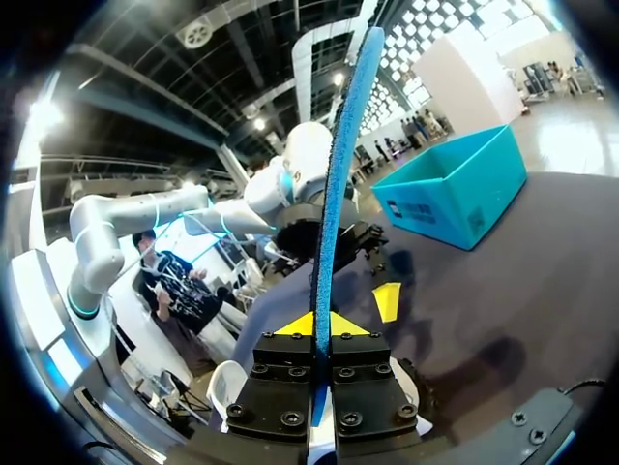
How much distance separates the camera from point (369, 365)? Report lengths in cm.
About 7 centimeters
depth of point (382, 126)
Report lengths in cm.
About 635 centimeters
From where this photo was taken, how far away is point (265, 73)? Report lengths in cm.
About 406 centimeters
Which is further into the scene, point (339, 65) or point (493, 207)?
Point (339, 65)
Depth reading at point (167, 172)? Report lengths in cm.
About 473 centimeters
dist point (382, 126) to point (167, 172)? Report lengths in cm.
About 743 centimeters
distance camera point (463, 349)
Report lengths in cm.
About 17 centimeters
